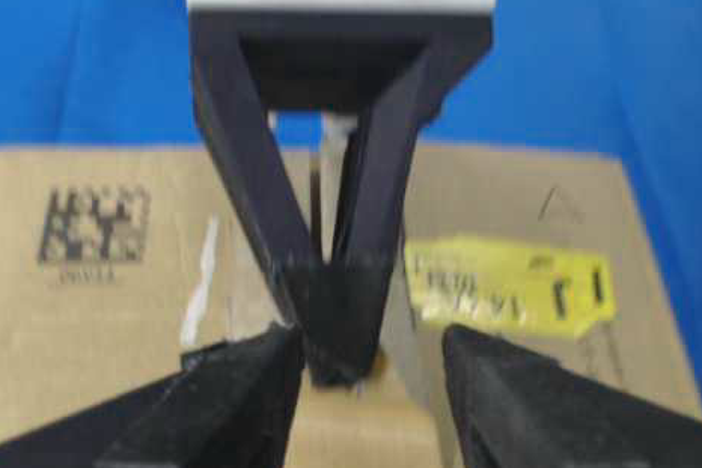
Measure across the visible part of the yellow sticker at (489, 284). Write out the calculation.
Real size: about 6.1 cm
Endpoints: (408, 277), (615, 297)
Apparent size = sqrt((615 - 408)^2 + (297 - 277)^2) = 208 px
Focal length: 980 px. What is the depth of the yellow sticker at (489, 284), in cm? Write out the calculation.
Depth = focal length * real size / apparent size = 980 * 6.1 / 208 = 28.7 cm
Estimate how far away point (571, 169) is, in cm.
31.8
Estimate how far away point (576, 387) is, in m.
0.123
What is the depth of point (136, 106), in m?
0.486
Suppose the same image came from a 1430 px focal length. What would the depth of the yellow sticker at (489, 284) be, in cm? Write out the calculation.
Depth = focal length * real size / apparent size = 1430 * 6.1 / 208 = 41.9 cm
